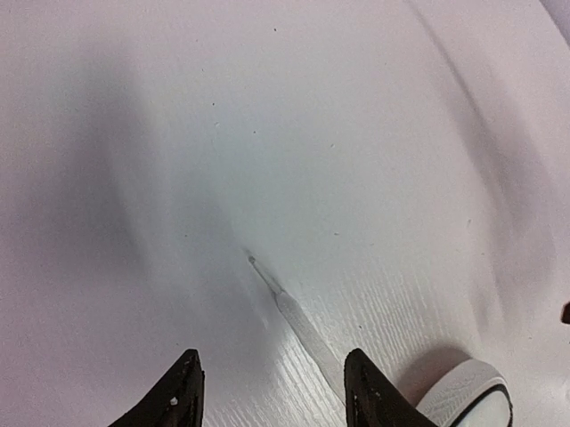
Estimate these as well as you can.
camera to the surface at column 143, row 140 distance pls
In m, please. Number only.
0.129
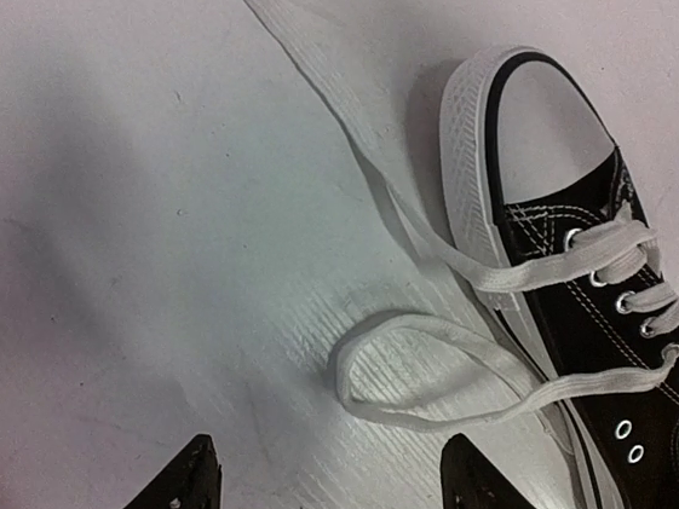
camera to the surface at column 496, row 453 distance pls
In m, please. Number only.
0.148
